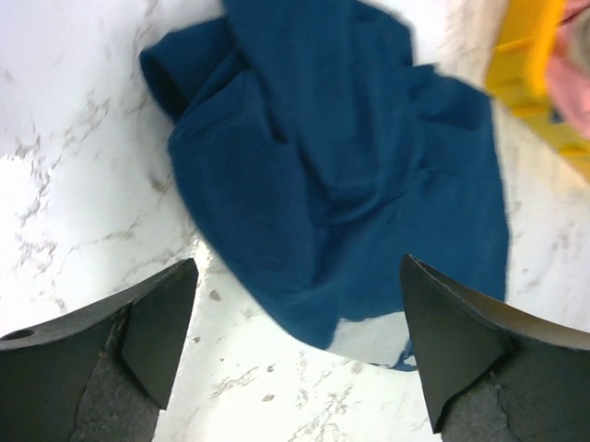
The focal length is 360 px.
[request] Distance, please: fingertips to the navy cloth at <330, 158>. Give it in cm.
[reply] 11.1 centimeters.
